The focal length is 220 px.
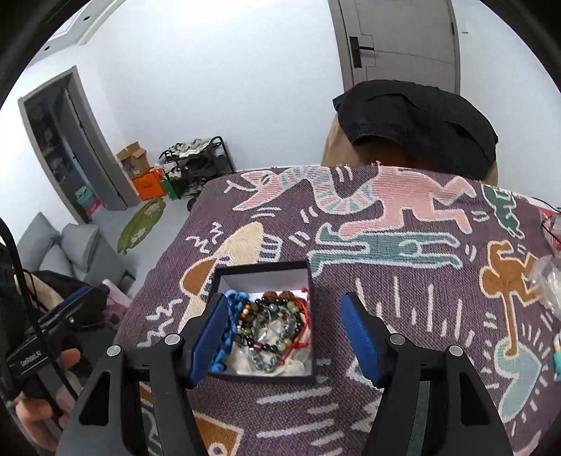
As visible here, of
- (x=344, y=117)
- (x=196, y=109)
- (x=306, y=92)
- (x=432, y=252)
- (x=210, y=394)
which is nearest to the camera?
(x=210, y=394)

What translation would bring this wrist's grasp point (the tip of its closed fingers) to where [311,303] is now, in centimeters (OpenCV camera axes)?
(2.5, 2.1, 6.3)

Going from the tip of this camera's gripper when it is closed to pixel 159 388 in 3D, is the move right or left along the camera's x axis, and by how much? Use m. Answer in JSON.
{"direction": "left", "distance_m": 0.040}

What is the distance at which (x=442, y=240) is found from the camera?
0.840 feet

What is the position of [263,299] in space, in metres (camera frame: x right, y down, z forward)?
(-0.021, 0.062, 0.225)

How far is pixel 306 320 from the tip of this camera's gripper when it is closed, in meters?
0.087

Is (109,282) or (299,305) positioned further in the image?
(109,282)

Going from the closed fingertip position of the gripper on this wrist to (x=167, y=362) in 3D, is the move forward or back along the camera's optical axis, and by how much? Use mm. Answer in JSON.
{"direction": "back", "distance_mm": 70}

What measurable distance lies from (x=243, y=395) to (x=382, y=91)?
67.8 centimetres

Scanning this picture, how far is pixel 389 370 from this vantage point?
5.9 cm

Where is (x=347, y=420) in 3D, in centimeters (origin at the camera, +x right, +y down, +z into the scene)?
(6.0, 16.9, 14.5)

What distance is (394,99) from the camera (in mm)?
408

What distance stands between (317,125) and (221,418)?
1.668m

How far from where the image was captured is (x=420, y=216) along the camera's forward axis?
0.969ft

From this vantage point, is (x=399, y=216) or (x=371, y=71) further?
(x=371, y=71)

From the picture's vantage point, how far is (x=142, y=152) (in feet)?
5.990

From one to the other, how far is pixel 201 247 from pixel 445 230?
1.299ft

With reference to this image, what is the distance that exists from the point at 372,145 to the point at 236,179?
0.343m

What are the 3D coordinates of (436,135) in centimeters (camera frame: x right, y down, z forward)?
(38.4, -26.8, 39.6)

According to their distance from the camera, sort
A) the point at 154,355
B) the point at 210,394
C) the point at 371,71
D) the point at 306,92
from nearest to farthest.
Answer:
the point at 154,355, the point at 210,394, the point at 371,71, the point at 306,92

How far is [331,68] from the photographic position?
3.511 feet

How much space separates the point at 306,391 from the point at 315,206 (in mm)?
277

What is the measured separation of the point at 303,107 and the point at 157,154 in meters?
1.569

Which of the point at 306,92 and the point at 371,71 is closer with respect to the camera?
the point at 371,71

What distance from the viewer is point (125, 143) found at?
5.866 ft

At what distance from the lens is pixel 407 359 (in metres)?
0.060

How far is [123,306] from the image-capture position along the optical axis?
1064 mm
